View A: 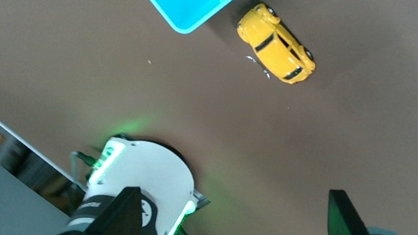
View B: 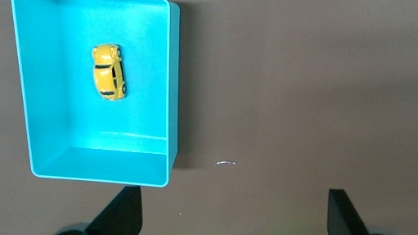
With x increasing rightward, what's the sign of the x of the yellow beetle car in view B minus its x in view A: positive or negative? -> Negative
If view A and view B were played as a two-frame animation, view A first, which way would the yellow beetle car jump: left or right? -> Left
